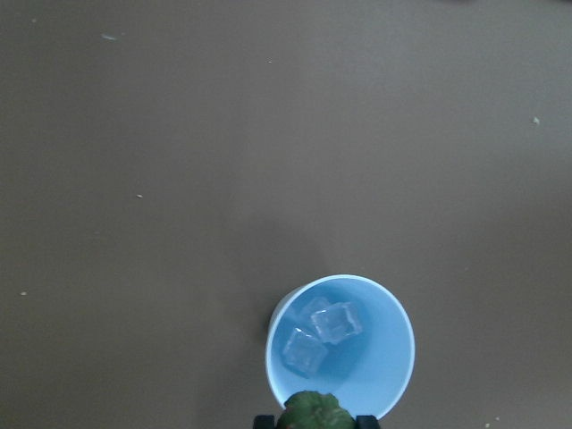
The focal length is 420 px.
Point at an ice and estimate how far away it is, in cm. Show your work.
Location: (336, 322)
Edge pixels: (316, 332), (357, 314)
Size in pixels = sqrt((357 - 316)^2 + (332 - 314)^2) = 45 px
Physical size ≈ 3.1 cm
Distance = focal length * physical size / size in pixels = 420 * 3.1 / 45 = 28.9 cm
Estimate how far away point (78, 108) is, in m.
0.285
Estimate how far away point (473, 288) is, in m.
0.314
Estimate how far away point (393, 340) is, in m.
0.244
